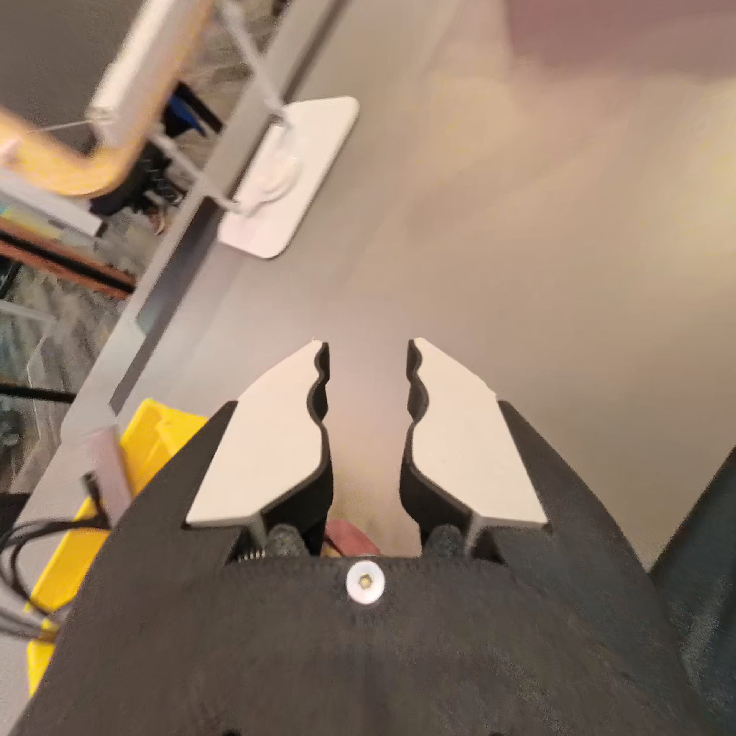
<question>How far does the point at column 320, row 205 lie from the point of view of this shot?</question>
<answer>36.6 centimetres from the camera.</answer>
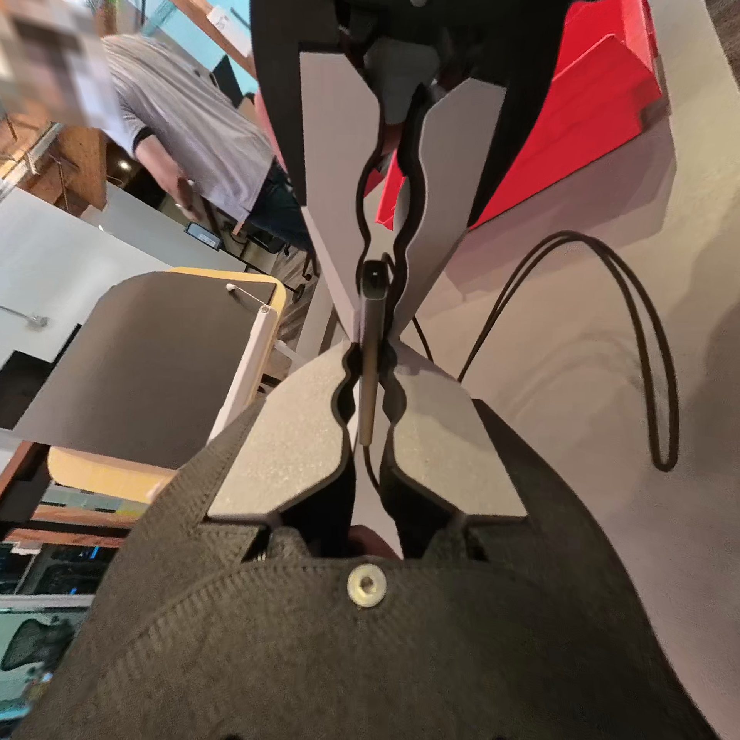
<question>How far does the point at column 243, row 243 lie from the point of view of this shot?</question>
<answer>479.6 centimetres from the camera.</answer>
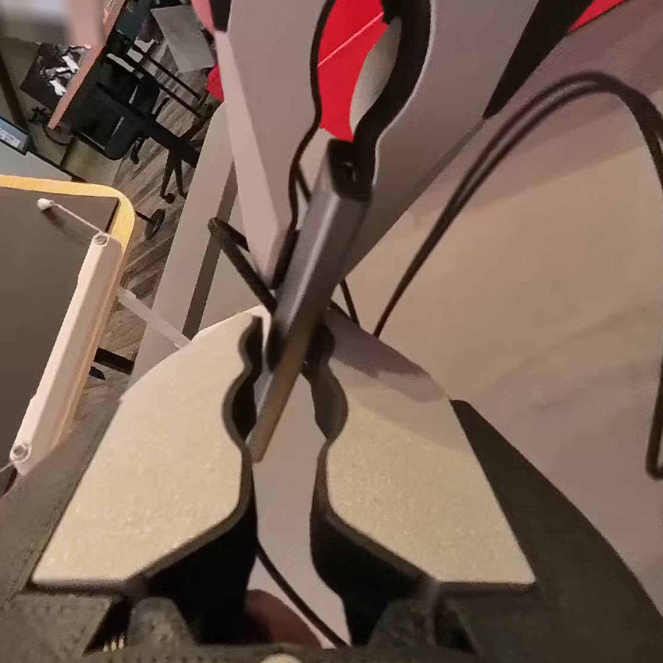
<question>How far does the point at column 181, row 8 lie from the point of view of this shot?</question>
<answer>318.1 centimetres from the camera.</answer>
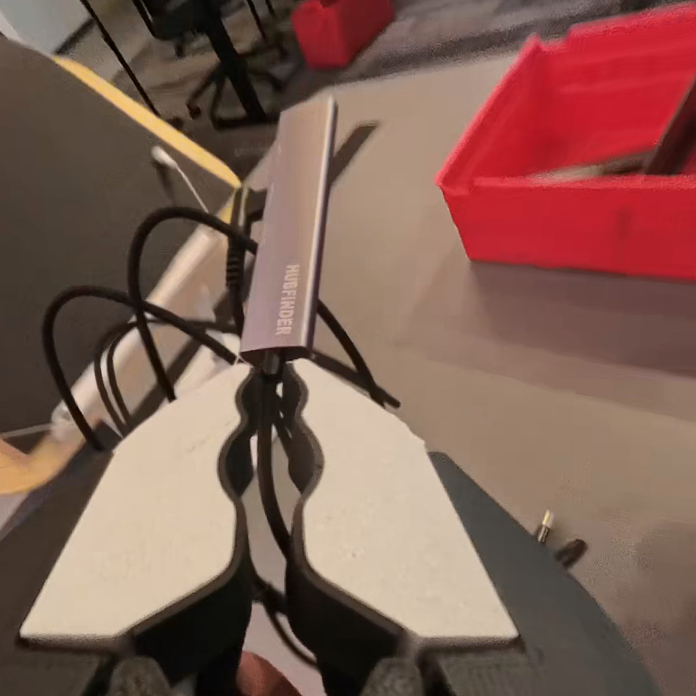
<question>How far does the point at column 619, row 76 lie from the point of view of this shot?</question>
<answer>54.9 centimetres from the camera.</answer>
